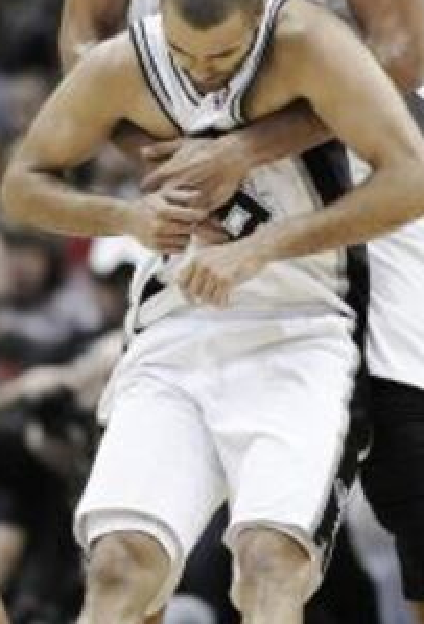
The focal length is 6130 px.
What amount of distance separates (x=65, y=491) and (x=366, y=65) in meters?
9.47

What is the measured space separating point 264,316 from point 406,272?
502 mm

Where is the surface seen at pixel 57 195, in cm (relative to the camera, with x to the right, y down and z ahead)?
(-30, -22, 1171)

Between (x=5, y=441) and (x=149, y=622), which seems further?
(x=5, y=441)

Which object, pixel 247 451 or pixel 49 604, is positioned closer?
pixel 247 451

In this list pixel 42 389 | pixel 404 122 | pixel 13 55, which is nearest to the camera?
pixel 404 122

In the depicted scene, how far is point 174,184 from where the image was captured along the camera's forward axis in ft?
37.0

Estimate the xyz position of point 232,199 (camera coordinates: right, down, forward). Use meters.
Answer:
(0.04, -0.21, 11.52)

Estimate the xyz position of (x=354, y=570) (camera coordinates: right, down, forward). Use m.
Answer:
(0.49, 0.89, 21.05)

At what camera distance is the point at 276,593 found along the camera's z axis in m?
11.1

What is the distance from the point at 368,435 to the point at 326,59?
0.89 m

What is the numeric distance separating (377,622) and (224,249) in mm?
10671

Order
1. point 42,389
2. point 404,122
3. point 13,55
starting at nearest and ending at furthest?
1. point 404,122
2. point 42,389
3. point 13,55

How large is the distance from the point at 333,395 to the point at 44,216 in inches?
27.1

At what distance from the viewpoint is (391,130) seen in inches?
440

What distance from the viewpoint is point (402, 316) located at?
11.9 m

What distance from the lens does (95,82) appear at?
38.1ft

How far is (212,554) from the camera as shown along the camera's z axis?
20.1 m

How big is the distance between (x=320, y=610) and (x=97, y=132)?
8958 millimetres

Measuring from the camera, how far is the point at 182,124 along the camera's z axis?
1156 cm

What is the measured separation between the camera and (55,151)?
11.8 metres

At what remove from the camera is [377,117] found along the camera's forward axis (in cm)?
1117

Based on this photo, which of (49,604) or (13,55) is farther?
(13,55)
